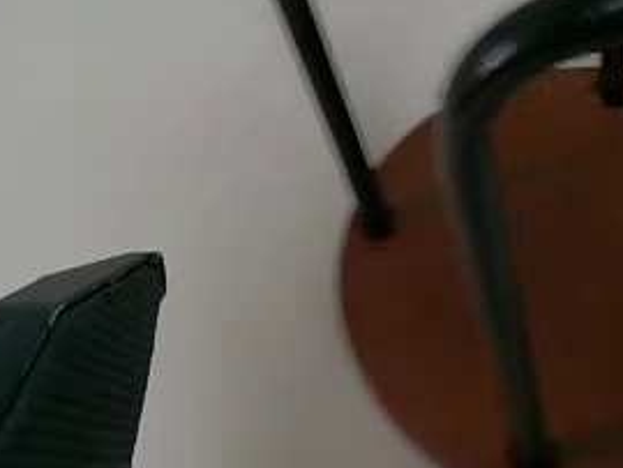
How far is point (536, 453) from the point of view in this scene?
164 millimetres

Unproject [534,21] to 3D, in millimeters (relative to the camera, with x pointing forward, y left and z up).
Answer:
(81, -20, 19)

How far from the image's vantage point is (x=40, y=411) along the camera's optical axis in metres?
0.071

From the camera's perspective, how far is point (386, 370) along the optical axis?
19.5cm

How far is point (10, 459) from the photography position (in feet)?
0.218

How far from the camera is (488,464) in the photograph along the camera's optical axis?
6.99 inches

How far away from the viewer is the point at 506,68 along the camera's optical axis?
84mm

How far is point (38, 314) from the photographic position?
78 millimetres

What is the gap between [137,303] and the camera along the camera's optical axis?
3.85 inches

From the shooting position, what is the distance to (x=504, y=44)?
0.083 m
